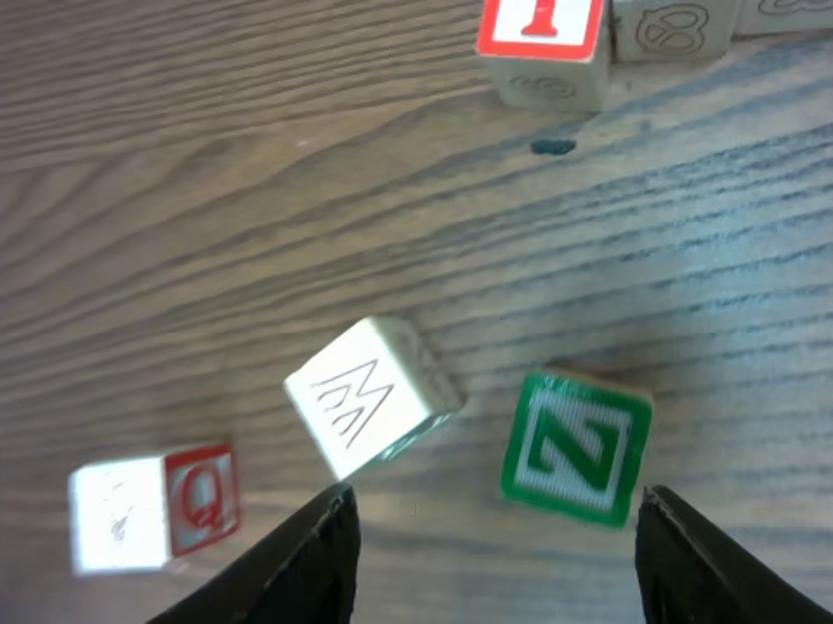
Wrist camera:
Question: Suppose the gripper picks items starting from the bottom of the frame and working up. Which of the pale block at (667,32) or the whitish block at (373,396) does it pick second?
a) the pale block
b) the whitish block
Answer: a

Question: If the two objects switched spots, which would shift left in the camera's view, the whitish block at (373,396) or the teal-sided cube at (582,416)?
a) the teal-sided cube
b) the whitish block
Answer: a

